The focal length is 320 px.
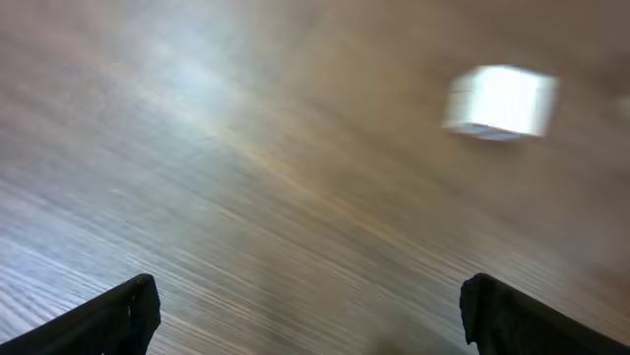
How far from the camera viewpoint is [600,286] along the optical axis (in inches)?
7.27

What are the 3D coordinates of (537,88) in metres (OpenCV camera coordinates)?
(0.106, -0.043, 0.152)

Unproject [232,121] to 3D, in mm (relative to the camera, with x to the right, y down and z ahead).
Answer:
(-46, -31, 176)

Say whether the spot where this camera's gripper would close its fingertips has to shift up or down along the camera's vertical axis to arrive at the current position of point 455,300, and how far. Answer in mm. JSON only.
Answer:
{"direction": "down", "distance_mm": 36}

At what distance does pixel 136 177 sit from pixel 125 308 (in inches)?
4.46

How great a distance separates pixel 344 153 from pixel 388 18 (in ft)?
0.263

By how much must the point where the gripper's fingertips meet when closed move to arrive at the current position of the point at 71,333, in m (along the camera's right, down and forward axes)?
(-0.047, -0.003, -0.033)

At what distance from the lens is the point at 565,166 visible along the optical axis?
184 mm

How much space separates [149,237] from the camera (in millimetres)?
175

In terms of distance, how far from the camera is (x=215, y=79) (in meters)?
0.175

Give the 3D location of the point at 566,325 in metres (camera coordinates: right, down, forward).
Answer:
(0.050, 0.029, 0.063)

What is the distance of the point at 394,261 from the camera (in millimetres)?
180

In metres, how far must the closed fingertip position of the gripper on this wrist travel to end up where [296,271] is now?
0.085

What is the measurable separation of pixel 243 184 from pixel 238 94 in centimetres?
5.0

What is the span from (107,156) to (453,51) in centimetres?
20.1

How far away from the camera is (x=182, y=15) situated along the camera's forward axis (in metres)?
0.175

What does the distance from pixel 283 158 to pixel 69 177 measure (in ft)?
0.384

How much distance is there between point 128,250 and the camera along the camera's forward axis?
0.174 metres

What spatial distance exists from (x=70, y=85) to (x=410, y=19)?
19.2cm

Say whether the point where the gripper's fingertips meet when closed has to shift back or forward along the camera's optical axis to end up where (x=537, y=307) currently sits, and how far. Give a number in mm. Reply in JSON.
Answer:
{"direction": "back", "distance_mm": 24}

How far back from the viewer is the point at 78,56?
174 millimetres

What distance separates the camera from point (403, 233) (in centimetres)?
18.0
